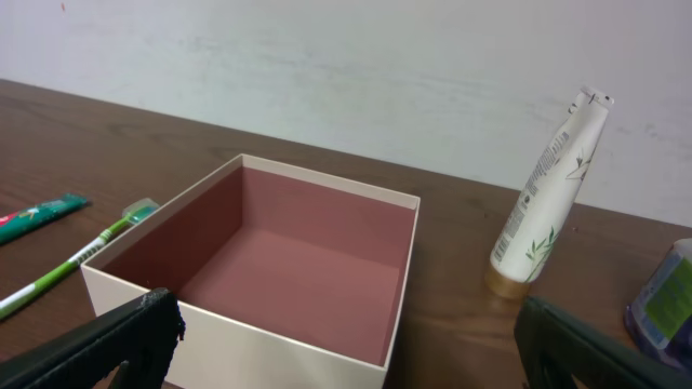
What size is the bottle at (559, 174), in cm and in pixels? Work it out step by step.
Physical size ≈ 20.6 cm
Edge pixels: (499, 295), (600, 93)
Size in pixels = √((600 − 499)² + (295 − 93)²) = 226 px
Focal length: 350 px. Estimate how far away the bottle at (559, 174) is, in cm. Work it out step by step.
Distance = focal length × physical size ÷ size in pixels = 350 × 20.6 ÷ 226 = 31.9 cm
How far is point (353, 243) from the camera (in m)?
0.374
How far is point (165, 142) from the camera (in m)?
0.566
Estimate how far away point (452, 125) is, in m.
0.548
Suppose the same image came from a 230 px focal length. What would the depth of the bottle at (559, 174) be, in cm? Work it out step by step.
Distance = focal length × physical size ÷ size in pixels = 230 × 20.6 ÷ 226 = 21.0 cm
